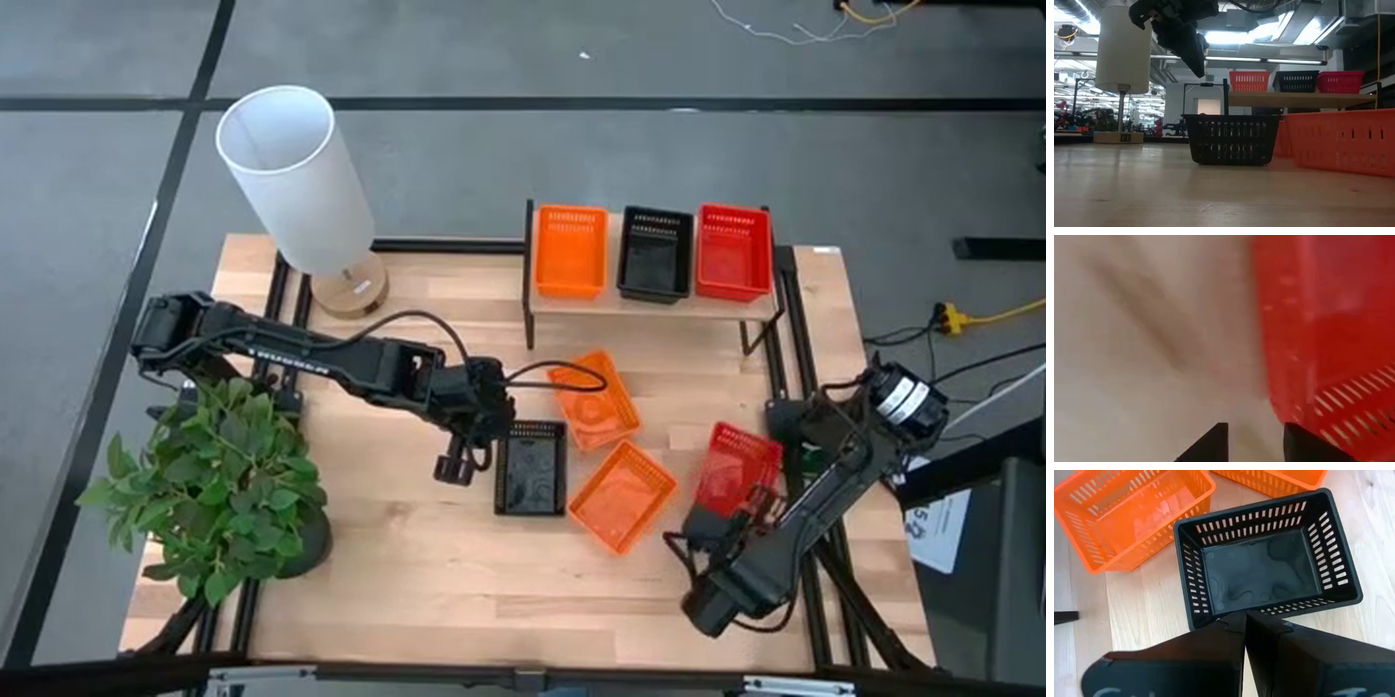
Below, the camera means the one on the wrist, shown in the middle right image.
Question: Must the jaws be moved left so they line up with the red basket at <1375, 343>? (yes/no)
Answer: no

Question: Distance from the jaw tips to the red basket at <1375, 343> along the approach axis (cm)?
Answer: 6.4

